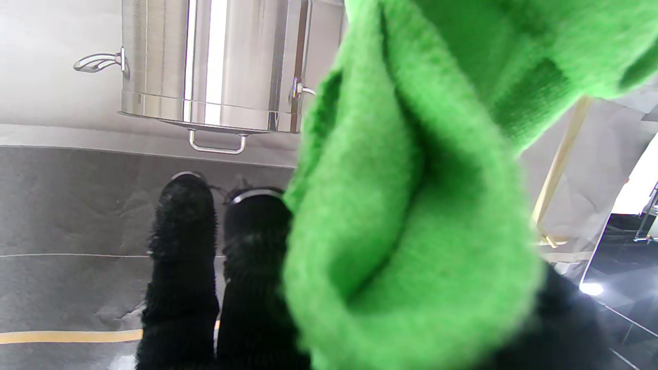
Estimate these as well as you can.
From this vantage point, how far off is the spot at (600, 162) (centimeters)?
90.3 cm, roughly.

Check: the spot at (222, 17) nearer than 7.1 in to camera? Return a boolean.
False

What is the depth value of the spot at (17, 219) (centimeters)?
I'd estimate 40.8 cm.

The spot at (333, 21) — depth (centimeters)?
I'd estimate 48.0 cm.

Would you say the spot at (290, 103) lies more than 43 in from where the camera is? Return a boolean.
False

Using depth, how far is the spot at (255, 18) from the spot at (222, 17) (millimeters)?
Just about 50 mm.

